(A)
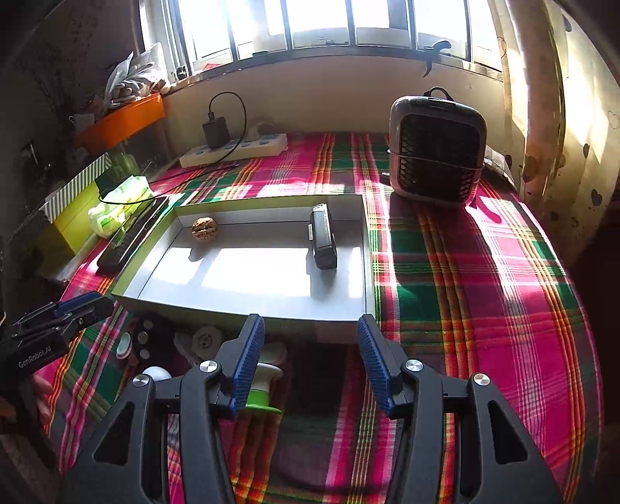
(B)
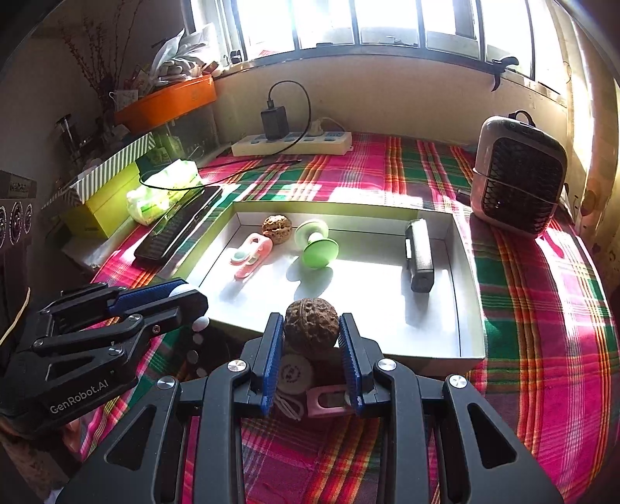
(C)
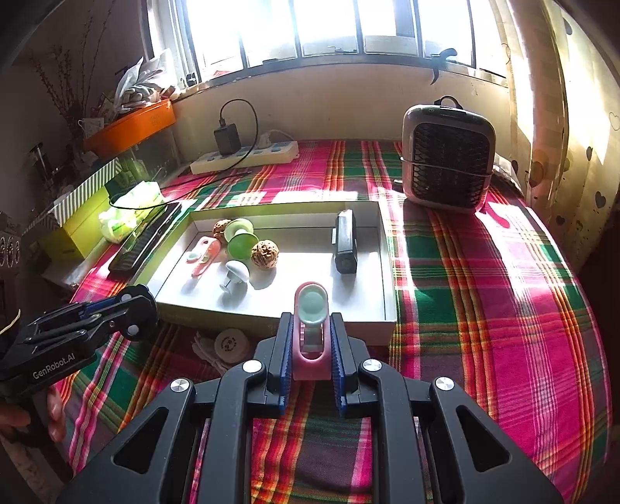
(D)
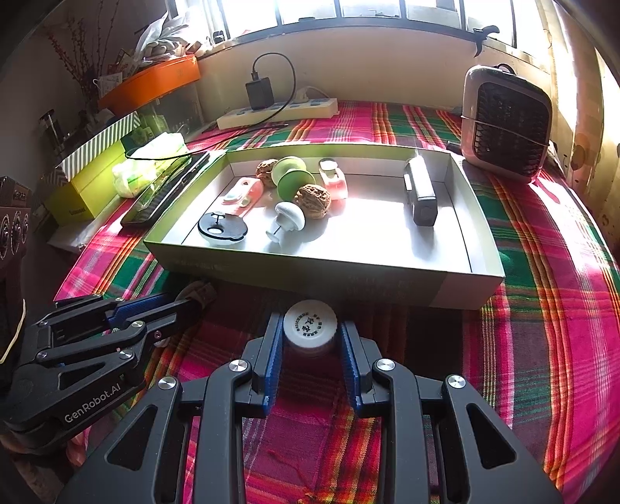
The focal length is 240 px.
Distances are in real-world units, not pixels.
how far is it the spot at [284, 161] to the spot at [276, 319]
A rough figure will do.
roughly 15 centimetres
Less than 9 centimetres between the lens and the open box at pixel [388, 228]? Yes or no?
no
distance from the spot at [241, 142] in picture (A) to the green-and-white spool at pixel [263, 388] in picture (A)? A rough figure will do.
roughly 49 centimetres
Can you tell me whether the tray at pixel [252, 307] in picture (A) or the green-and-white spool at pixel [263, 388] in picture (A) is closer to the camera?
the green-and-white spool
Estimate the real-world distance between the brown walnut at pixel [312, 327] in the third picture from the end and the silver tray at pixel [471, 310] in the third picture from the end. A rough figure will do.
roughly 12 centimetres
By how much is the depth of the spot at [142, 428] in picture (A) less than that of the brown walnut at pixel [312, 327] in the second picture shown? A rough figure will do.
7 centimetres
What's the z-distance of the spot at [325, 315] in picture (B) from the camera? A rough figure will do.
roughly 11 centimetres
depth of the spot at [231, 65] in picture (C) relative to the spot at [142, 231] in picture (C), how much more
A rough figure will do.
roughly 11 centimetres
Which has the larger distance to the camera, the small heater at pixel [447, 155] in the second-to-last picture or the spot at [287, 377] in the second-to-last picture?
the small heater at pixel [447, 155] in the second-to-last picture
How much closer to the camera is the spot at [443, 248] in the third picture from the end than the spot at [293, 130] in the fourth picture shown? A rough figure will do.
13 centimetres
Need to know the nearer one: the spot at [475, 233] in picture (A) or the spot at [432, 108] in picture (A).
the spot at [432, 108] in picture (A)
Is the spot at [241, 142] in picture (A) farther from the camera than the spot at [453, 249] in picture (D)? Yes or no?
yes
